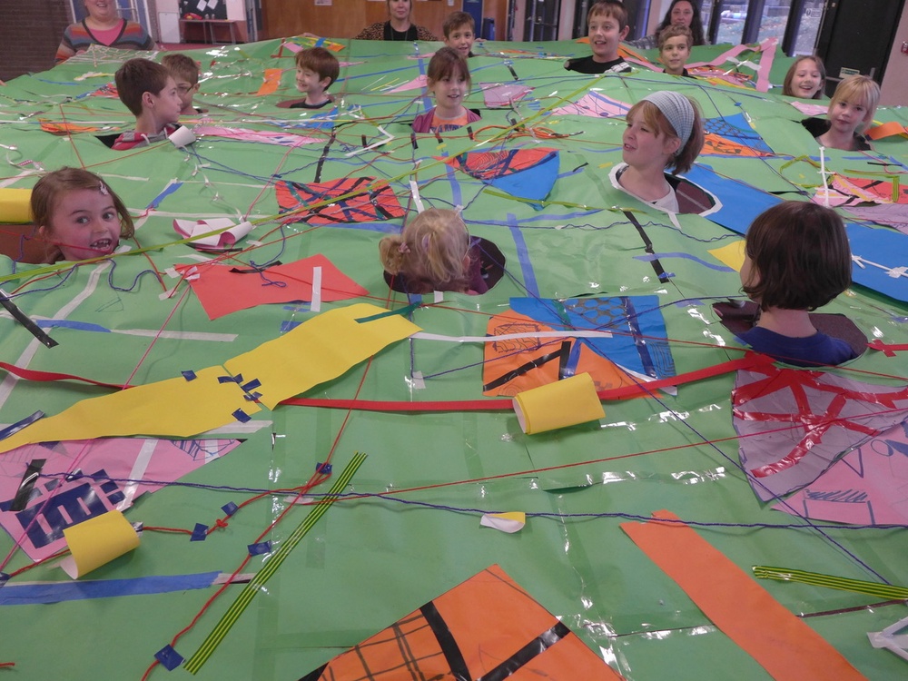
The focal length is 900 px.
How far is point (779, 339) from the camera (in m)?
1.631
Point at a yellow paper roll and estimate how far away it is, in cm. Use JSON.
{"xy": [558, 405], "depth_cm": 150.2}
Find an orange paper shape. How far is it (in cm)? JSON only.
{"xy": [265, 285], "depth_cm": 185.8}
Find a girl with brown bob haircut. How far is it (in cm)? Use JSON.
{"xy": [796, 281], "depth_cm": 156.8}
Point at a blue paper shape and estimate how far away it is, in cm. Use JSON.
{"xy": [610, 316], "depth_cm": 177.9}
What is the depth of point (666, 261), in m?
1.971
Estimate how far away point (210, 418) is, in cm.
148.5
